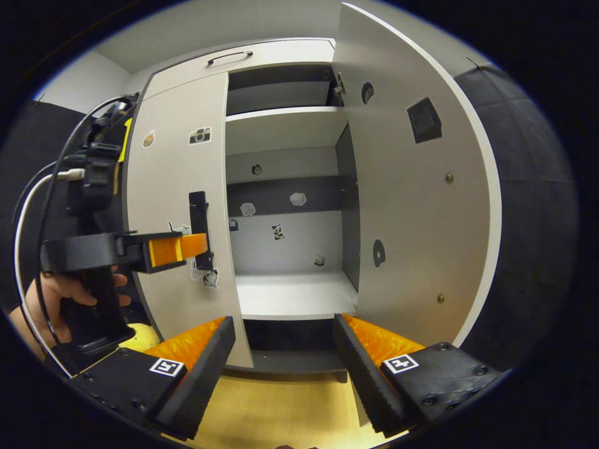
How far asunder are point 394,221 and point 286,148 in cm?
49.2

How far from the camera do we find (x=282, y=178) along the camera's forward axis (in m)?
0.601

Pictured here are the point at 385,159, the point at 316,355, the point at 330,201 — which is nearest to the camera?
the point at 385,159

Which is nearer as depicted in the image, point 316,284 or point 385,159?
point 385,159

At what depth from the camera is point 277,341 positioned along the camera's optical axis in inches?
19.41

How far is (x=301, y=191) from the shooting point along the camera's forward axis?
60.2cm

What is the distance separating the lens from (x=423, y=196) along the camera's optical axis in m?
0.140

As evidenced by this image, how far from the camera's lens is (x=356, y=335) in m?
0.109

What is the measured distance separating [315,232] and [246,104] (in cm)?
53.4

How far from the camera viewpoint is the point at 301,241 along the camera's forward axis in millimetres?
611

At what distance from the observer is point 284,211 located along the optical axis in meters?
0.606

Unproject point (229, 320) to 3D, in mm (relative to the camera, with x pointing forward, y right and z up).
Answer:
(137, -55, -89)

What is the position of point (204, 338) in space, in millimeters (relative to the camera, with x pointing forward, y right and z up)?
(102, -62, -87)

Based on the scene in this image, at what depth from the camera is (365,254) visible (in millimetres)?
302

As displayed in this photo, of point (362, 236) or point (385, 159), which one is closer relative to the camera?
point (385, 159)

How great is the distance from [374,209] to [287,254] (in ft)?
1.321

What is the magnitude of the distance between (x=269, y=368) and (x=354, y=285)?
0.330m

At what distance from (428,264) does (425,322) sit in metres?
0.057

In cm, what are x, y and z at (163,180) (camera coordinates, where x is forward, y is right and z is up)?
(29.6, -24.6, 9.5)

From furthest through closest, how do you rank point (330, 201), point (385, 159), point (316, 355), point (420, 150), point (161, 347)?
1. point (330, 201)
2. point (316, 355)
3. point (385, 159)
4. point (420, 150)
5. point (161, 347)

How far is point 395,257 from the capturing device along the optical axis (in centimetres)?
19.8

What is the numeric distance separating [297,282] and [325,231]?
0.195 m
